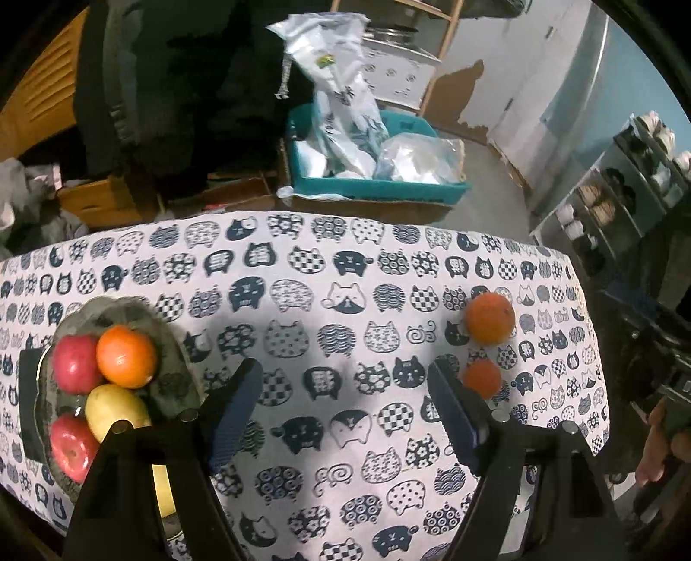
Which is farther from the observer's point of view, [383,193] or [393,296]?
[383,193]

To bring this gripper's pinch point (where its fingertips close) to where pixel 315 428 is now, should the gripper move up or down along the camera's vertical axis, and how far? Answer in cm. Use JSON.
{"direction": "down", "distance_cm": 8.6}

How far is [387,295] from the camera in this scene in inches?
11.95

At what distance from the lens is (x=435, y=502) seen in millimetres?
196

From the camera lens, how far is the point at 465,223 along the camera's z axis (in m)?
0.990

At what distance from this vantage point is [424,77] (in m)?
0.481

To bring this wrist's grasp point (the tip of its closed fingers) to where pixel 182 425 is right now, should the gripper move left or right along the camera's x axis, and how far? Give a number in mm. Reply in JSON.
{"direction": "left", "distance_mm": 52}

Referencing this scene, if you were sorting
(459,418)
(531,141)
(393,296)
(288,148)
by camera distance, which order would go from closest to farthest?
(459,418), (393,296), (288,148), (531,141)

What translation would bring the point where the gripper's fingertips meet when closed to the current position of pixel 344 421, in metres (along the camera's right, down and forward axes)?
(0.001, 0.086, 0.095)

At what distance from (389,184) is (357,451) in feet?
1.320

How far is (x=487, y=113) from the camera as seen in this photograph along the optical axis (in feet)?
4.132

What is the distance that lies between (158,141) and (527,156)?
1.861 metres

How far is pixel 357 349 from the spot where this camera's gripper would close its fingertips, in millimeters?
137

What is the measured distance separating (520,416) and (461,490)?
137mm

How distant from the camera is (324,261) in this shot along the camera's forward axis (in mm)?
296

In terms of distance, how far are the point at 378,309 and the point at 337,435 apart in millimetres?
142

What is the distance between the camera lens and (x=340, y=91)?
1.132 feet

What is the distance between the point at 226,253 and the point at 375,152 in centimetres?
35.0

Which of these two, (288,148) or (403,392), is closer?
(403,392)

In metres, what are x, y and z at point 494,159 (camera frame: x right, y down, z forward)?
(1.006, -0.879, 1.406)

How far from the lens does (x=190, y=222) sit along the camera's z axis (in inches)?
10.83

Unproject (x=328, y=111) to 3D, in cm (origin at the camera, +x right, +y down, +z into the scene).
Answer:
(-2.6, -31.4, 38.5)

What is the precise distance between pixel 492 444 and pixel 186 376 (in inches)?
9.91

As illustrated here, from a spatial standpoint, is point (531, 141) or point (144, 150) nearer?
point (144, 150)

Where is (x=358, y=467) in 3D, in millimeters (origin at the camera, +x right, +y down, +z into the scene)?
(14, 164, 207)

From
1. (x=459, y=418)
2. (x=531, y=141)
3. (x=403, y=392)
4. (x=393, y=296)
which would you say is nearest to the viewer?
(x=459, y=418)

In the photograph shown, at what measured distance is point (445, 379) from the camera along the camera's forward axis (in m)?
0.096
